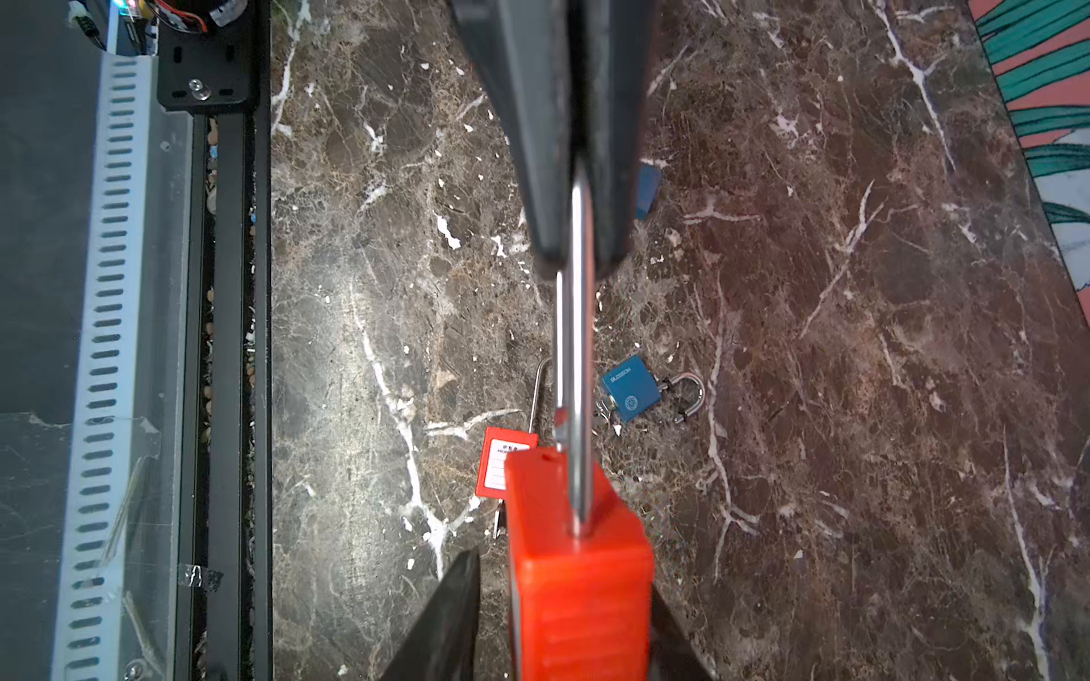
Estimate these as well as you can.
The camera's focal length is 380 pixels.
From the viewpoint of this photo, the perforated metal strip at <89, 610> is 10 inches away.
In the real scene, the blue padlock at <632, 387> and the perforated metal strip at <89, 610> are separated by 15 inches, point to point.
